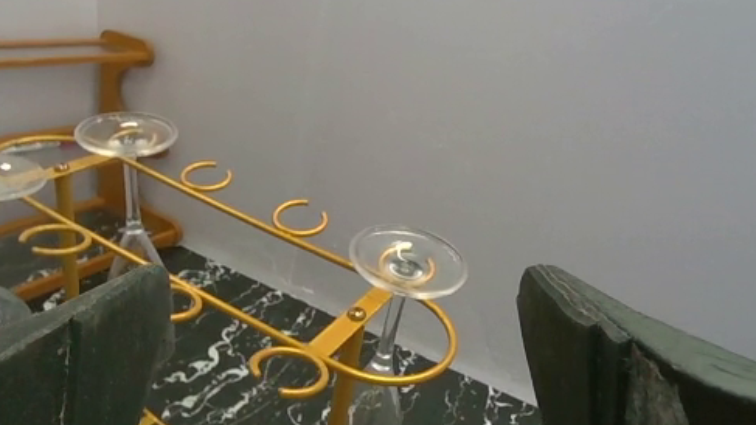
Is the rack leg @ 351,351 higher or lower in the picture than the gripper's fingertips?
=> lower
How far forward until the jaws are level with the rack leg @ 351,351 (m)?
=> 0.057 meters
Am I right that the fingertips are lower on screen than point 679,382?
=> no
